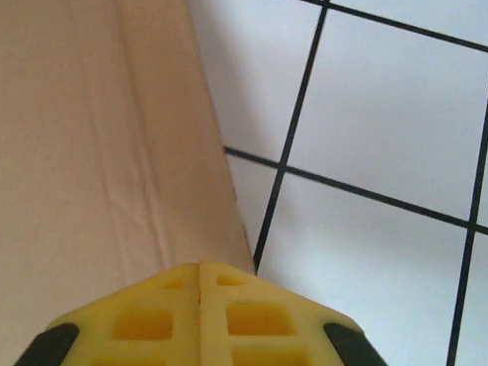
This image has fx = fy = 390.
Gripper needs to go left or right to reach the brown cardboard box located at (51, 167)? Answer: Left
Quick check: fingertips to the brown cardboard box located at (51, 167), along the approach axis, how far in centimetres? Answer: Approx. 10.8 centimetres
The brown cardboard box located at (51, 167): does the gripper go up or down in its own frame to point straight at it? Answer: Down
